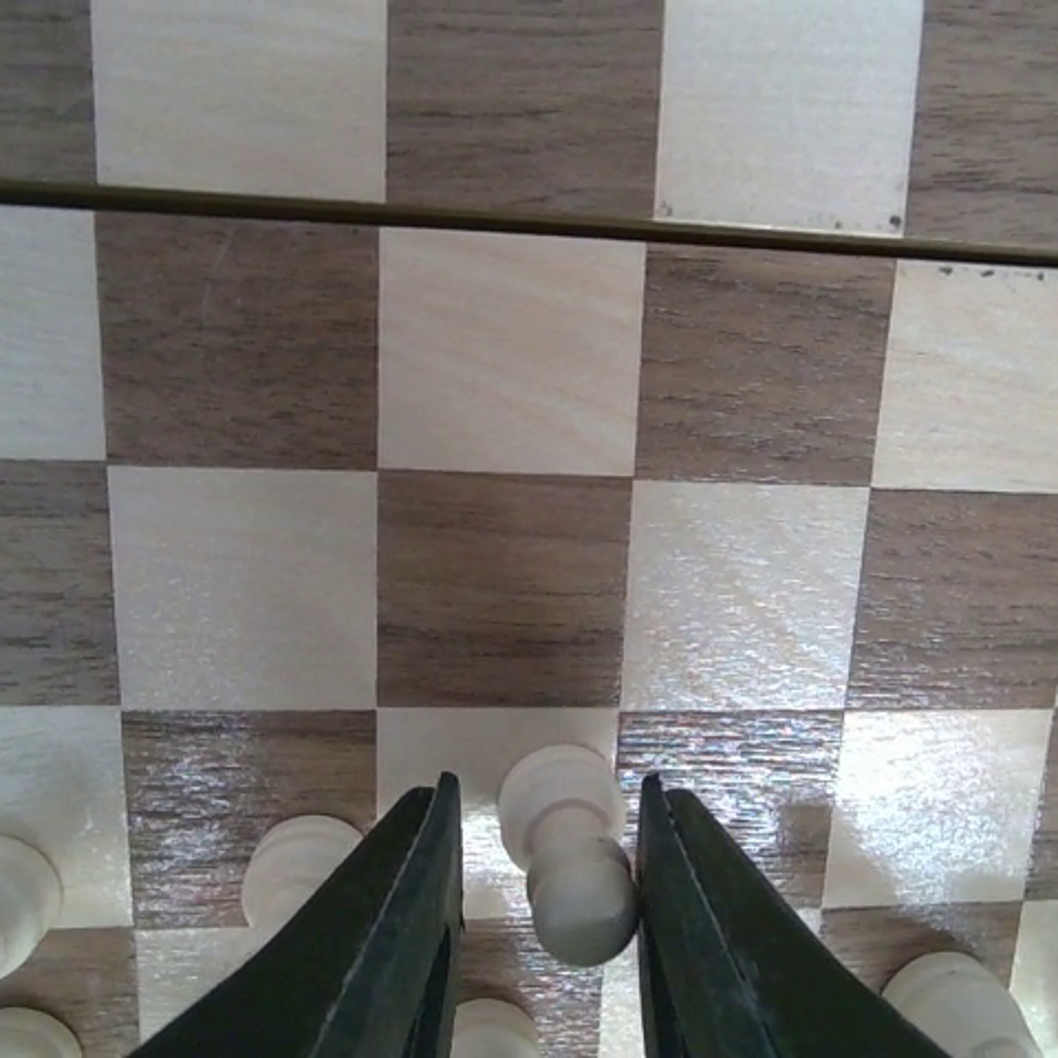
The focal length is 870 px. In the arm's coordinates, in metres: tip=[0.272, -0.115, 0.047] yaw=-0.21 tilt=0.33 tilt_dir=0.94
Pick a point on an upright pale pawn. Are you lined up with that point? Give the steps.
Upright pale pawn: at (567, 847)
Where the gripper would land: (553, 833)
Offset right in the image ≈ 0.001 m
Offset up in the image ≈ 0.001 m
Image right, in the arm's axes = (cos(yaw), sin(yaw)) = (cos(-0.21), sin(-0.21)) = (0.978, -0.208)
Image up, in the arm's axes = (-sin(yaw), cos(yaw)) = (0.208, 0.978)
Move = offset right · image right + offset up · image up = 0.001 · (0.978, -0.208) + 0.001 · (0.208, 0.978) = (0.001, 0.001) m
New position = tip + move = (0.272, -0.115) + (0.001, 0.001) = (0.273, -0.114) m
Length of the move = √(0.001² + 0.001²) = 0.001 m
Lined up (within 0.02 m)? 0.001 < 0.02, so yes
